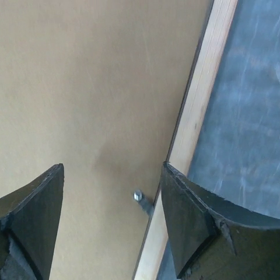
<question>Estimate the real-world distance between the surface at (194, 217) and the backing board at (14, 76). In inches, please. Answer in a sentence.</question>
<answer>My estimate is 7.2 inches.</answer>
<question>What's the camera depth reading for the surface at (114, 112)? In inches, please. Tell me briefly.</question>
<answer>Around 7.8 inches.</answer>
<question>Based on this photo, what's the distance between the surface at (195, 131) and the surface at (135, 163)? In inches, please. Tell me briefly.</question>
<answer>Straight line: 2.0 inches.</answer>
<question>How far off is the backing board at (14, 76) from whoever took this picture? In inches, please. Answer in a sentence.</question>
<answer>The depth is 7.8 inches.</answer>
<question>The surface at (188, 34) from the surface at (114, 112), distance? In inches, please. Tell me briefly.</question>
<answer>About 3.2 inches.</answer>
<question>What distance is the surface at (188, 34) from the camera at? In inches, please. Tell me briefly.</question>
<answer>Roughly 7.6 inches.</answer>
